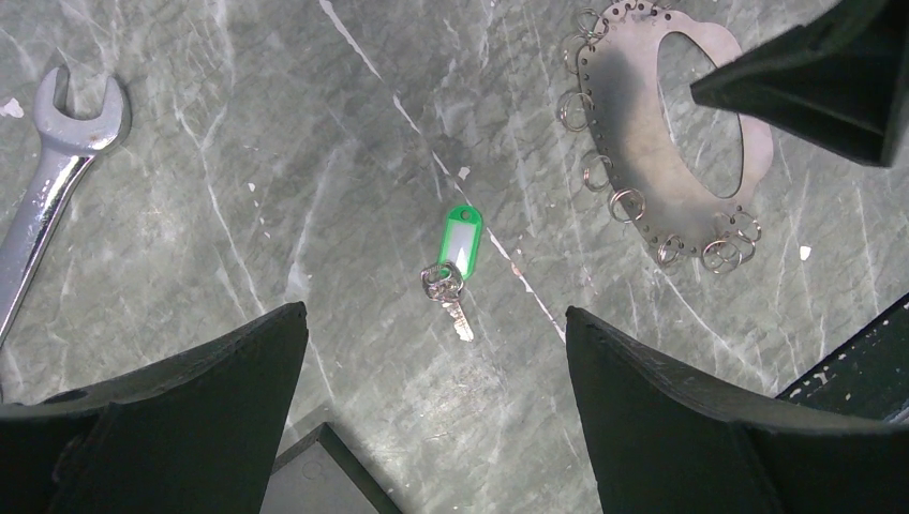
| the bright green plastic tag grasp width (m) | 0.022 |
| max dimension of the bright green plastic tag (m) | 0.038 |
